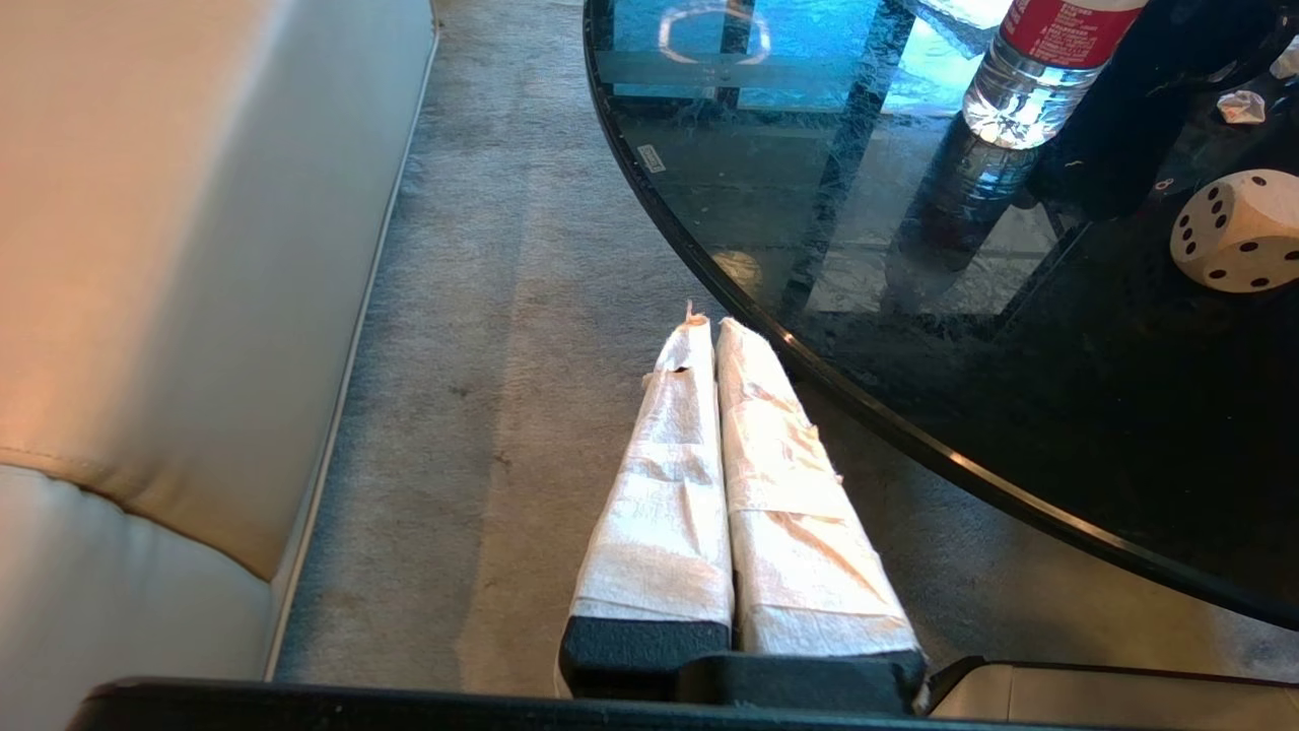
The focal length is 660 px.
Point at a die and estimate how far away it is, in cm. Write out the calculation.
Position in the image: (1236, 230)
Edges: (1234, 173), (1234, 293)
Apparent size = 293 − 173 = 120 px
Actual size ≈ 6.6 cm
Distance = focal length × actual size ÷ apparent size = 660 × 6.6 ÷ 120 = 36.3 cm
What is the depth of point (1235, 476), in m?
0.31
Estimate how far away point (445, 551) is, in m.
0.71
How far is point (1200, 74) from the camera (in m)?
0.43
